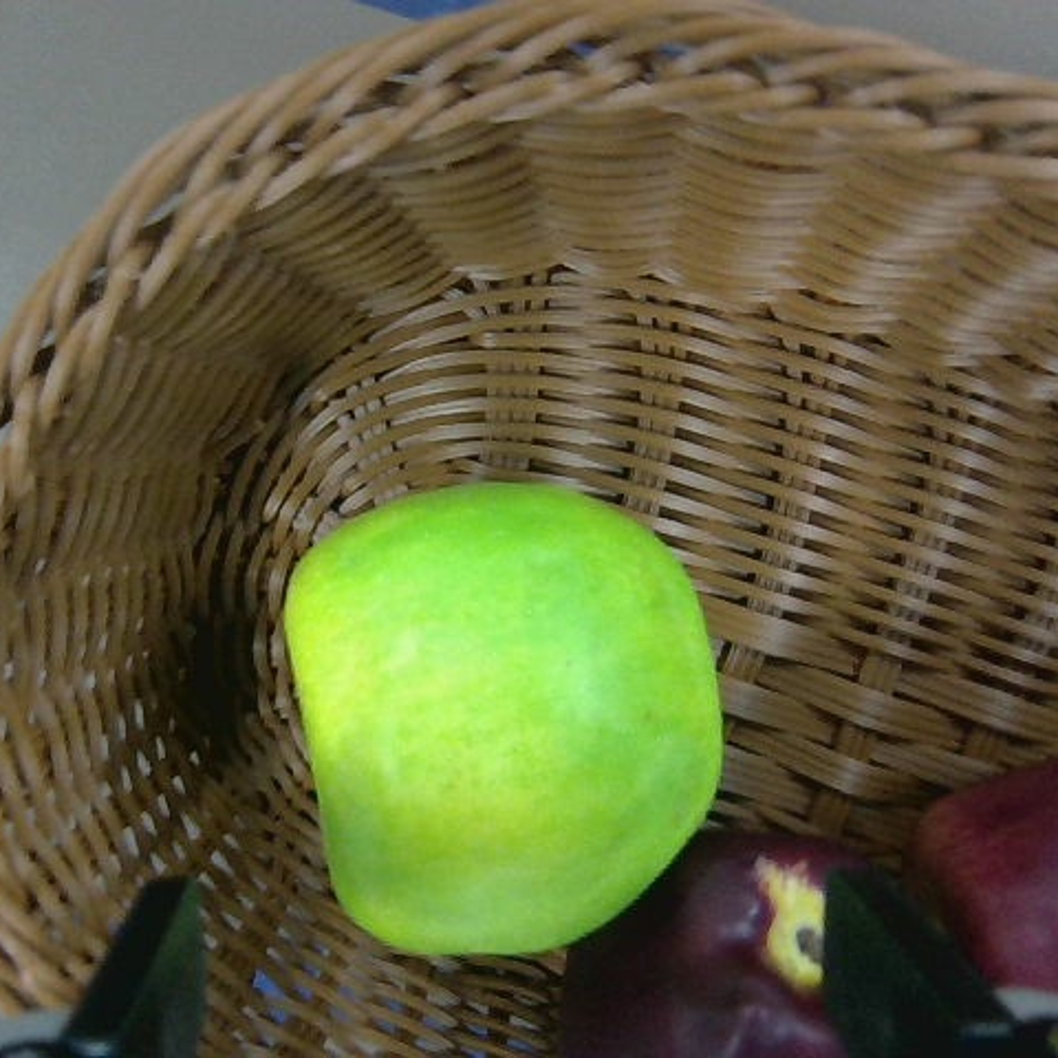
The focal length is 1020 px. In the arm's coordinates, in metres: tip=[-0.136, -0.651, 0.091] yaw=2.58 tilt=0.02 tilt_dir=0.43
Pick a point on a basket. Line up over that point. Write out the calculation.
Basket: pixel (746, 274)
Where the gripper would land: (504, 879)
Error right in the picture ~ 0.054 m
Error up in the picture ~ 0.105 m
Picture right, in the arm's axes = (cos(yaw), sin(yaw)) = (cos(2.58), sin(2.58)) = (-0.846, 0.533)
Picture up, in the arm's axes = (-sin(yaw), cos(yaw)) = (-0.533, -0.846)
Move = error right * picture right + error up * picture up = 0.054 * (-0.846, 0.533) + 0.105 * (-0.533, -0.846) = (-0.102, -0.060) m
Goal = tip + move = (-0.136, -0.651) + (-0.102, -0.060) = (-0.238, -0.711) m
Length of the move = sqrt((-0.102)**2 + (-0.060)**2) = 0.118 m
Lined up to begin with (within 0.02 m)? 0.118 >= 0.02, so no
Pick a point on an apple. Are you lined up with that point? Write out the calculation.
Apple: pixel (501, 655)
Where the gripper would land: (504, 879)
Error right in the picture ~ 0.000 m
Error up in the picture ~ 0.038 m
Picture right, in the arm's axes = (cos(yaw), sin(yaw)) = (cos(2.58), sin(2.58)) = (-0.846, 0.533)
Picture up, in the arm's axes = (-sin(yaw), cos(yaw)) = (-0.533, -0.846)
Move = error right * picture right + error up * picture up = 0.000 * (-0.846, 0.533) + 0.038 * (-0.533, -0.846) = (-0.020, -0.032) m
Goal = tip + move = (-0.136, -0.651) + (-0.020, -0.032) = (-0.156, -0.683) m
Length of the move = sqrt((-0.020)**2 + (-0.032)**2) = 0.038 m
Lined up (within 0.02 m)? 0.038 >= 0.02, so no
